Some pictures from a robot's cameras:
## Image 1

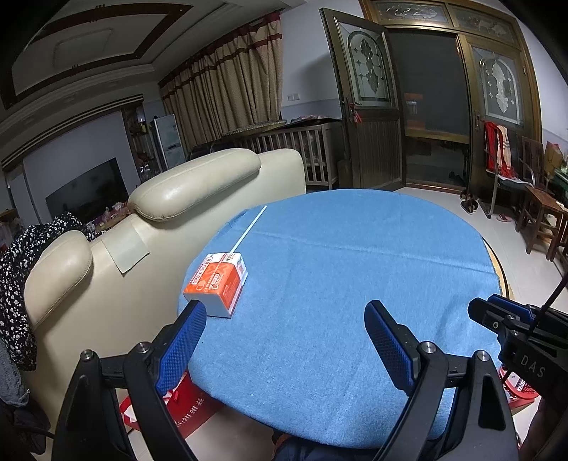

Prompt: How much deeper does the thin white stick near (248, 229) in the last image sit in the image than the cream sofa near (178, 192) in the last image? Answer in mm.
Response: The depth of the thin white stick near (248, 229) in the last image exceeds that of the cream sofa near (178, 192) in the last image by 137 mm.

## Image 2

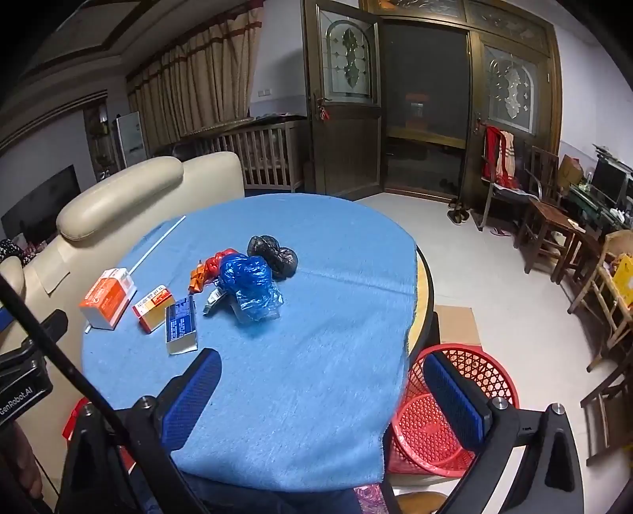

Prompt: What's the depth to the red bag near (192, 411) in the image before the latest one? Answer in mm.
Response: Along the camera's viewing axis, the red bag near (192, 411) in the image before the latest one is 583 mm out.

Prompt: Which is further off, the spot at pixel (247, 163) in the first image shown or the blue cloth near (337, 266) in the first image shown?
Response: Of the spot at pixel (247, 163) in the first image shown and the blue cloth near (337, 266) in the first image shown, the more remote from the camera is the spot at pixel (247, 163) in the first image shown.

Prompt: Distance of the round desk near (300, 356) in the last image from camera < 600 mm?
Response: yes

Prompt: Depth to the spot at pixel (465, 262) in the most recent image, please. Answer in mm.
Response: Relative to the camera, the spot at pixel (465, 262) in the most recent image sits at a depth of 1544 mm.

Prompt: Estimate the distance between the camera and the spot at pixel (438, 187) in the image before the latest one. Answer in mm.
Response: The depth at the spot at pixel (438, 187) in the image before the latest one is 2231 mm.

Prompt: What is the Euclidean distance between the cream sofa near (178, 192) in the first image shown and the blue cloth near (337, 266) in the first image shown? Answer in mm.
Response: Measured point to point, the cream sofa near (178, 192) in the first image shown and the blue cloth near (337, 266) in the first image shown are 492 mm apart.

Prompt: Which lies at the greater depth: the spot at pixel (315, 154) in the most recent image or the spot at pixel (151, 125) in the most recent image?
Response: As for the spot at pixel (315, 154) in the most recent image and the spot at pixel (151, 125) in the most recent image, the farther away is the spot at pixel (151, 125) in the most recent image.

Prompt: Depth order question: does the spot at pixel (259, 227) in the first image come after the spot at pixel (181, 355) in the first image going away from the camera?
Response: yes

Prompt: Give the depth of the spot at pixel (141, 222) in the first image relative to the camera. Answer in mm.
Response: The range from the camera to the spot at pixel (141, 222) in the first image is 544 mm.

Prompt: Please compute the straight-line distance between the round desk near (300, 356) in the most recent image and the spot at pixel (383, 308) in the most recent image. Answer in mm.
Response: The Euclidean distance from the round desk near (300, 356) in the most recent image to the spot at pixel (383, 308) in the most recent image measures 165 mm.

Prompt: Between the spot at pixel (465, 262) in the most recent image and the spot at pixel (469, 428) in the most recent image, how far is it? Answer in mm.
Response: A straight line from the spot at pixel (469, 428) in the most recent image to the spot at pixel (465, 262) in the most recent image would be 1795 mm long.

